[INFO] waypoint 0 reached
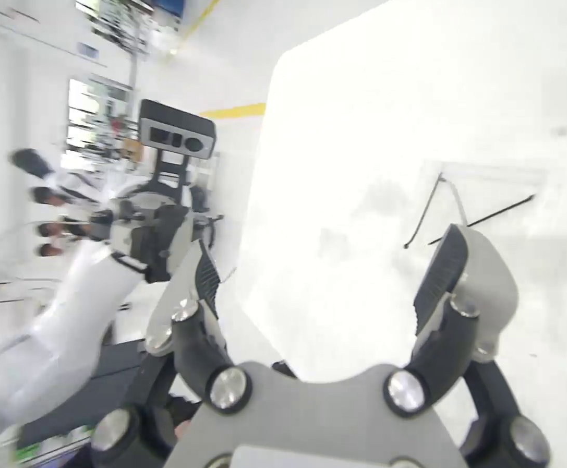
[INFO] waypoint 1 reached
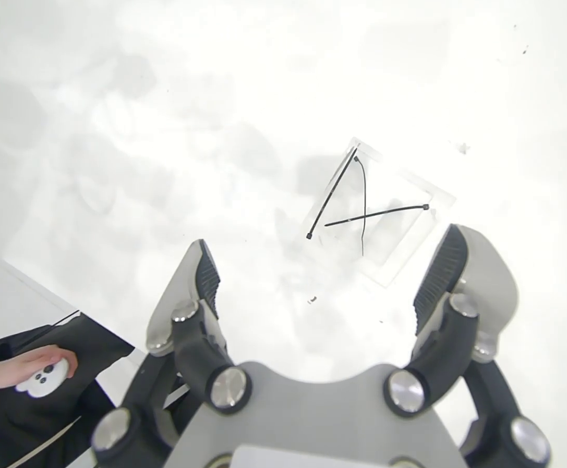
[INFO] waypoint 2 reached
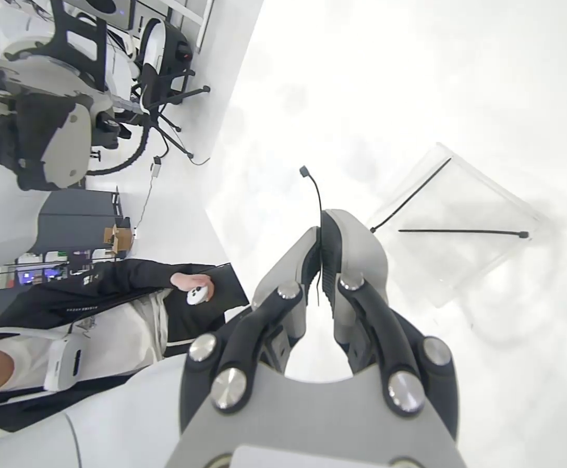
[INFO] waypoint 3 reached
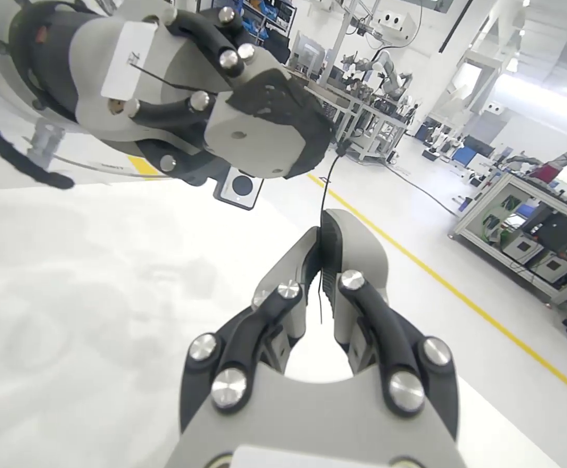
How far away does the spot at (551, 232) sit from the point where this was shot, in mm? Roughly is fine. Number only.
2138
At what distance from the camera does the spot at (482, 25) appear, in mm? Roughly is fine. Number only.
3804
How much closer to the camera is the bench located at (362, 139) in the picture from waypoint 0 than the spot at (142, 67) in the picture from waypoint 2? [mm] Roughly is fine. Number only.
2010
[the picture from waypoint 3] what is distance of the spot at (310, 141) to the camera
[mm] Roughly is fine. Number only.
102
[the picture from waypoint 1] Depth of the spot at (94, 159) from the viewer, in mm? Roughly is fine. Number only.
306
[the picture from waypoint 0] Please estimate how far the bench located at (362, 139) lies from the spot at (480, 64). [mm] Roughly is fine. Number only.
146
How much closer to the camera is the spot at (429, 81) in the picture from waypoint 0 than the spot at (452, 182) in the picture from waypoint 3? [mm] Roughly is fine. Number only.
4375
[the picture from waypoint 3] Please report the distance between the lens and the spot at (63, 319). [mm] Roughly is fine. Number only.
261
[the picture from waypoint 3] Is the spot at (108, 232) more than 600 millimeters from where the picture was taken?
no
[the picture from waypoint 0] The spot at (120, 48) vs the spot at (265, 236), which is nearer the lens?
spot at (265, 236)
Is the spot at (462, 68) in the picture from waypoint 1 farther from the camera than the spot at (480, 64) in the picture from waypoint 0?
no
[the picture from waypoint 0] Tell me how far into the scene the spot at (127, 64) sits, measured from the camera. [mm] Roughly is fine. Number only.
5445
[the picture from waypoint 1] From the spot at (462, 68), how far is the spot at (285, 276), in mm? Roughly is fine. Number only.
251
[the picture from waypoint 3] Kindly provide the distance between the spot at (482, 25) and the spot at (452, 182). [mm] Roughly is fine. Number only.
3042
